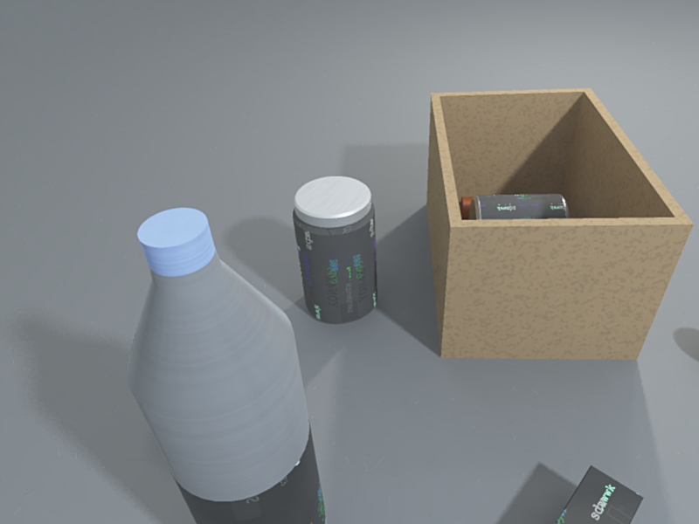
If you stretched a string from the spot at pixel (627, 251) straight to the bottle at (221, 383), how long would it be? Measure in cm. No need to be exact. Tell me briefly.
My estimate is 38 cm.

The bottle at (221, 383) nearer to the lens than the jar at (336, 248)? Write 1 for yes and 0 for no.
1

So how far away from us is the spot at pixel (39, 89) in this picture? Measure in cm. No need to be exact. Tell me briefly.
About 129 cm from the camera.

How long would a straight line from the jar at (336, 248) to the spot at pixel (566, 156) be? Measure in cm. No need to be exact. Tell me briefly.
38 cm

